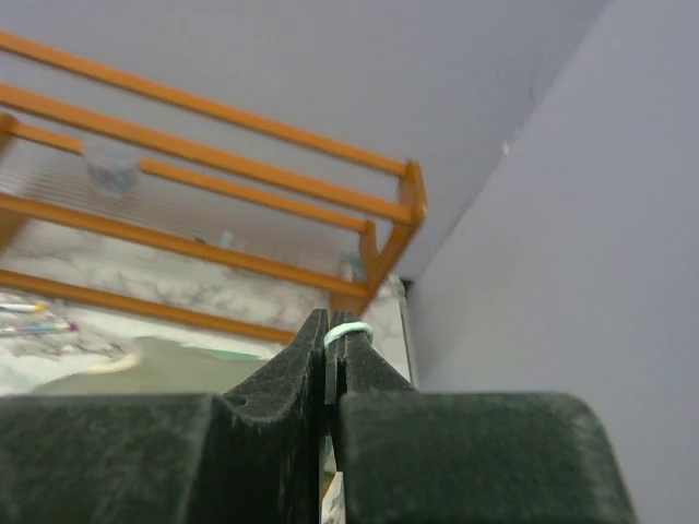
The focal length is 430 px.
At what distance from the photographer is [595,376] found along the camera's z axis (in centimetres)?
42.0

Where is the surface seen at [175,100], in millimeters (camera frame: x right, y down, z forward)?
(-187, -173, 452)

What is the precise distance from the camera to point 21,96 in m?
0.370

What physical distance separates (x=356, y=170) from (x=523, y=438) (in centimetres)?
61.4

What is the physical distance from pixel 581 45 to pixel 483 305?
0.359 metres

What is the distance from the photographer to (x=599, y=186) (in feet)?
1.531

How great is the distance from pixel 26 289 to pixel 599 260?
684mm

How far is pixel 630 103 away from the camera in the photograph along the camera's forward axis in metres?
0.449

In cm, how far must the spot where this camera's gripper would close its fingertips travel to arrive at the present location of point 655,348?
35.5

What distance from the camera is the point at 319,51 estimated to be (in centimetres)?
52.6

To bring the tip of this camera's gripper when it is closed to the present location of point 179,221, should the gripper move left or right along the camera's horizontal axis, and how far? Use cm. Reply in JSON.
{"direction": "left", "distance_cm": 20.5}

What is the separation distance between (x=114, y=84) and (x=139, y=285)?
0.290 metres

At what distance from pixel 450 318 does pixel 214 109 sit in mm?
465

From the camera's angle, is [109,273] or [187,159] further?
[109,273]

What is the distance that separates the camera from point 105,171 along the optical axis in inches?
19.23

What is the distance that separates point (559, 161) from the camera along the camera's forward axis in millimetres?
532

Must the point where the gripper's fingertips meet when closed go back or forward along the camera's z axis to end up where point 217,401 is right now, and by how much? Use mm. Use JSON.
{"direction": "back", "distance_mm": 115}

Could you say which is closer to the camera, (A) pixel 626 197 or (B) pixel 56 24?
(A) pixel 626 197

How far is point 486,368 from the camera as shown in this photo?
1.912 ft

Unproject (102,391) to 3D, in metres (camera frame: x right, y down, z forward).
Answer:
(-0.299, 0.153, 0.511)

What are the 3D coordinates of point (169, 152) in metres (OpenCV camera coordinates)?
(-0.169, -0.104, 0.399)

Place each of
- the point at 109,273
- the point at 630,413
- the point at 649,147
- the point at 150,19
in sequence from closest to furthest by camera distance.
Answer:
the point at 630,413 → the point at 649,147 → the point at 150,19 → the point at 109,273

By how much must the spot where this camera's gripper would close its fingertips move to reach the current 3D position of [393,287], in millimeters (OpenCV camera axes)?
(87, 27, 671)

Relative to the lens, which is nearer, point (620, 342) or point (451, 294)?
point (620, 342)

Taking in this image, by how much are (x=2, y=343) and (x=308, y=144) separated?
1.417ft

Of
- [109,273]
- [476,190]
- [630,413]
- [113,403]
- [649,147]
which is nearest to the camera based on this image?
[113,403]

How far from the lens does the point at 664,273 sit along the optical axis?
37.7cm
